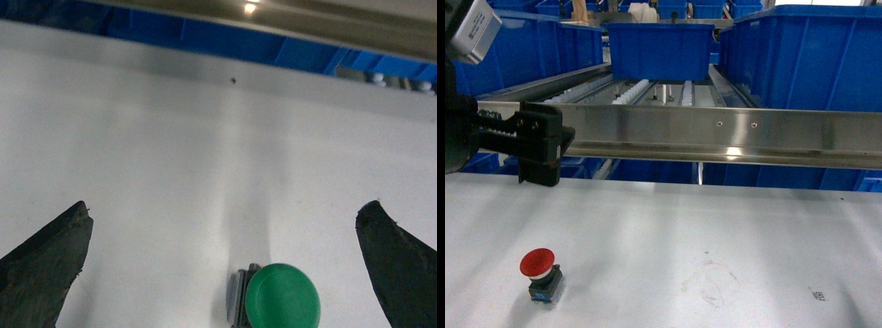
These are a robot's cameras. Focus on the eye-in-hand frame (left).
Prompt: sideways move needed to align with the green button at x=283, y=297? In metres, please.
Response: right by 0.034

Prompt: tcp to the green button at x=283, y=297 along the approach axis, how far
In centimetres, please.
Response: 2.4

